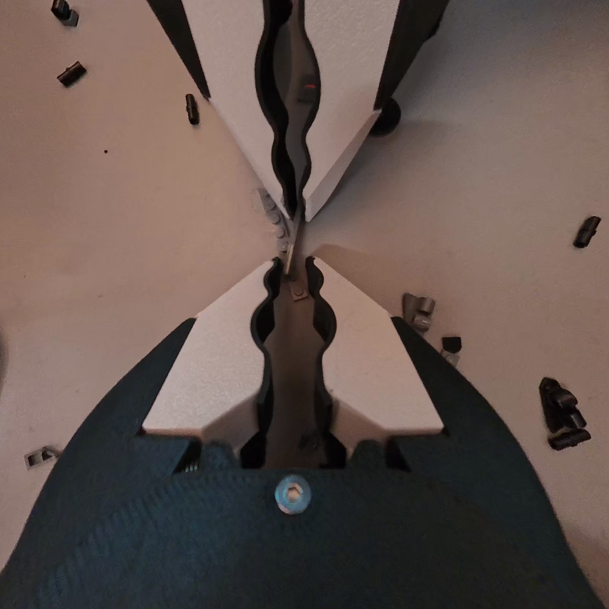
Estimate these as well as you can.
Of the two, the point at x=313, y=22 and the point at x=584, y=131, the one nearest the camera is the point at x=313, y=22.
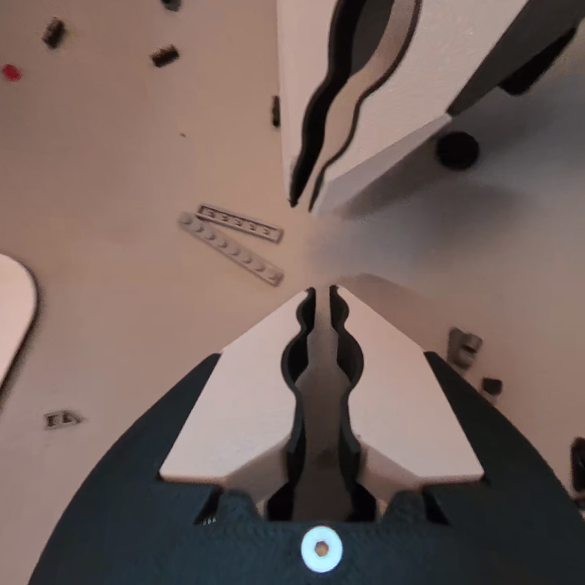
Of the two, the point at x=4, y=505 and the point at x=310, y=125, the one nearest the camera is the point at x=310, y=125.
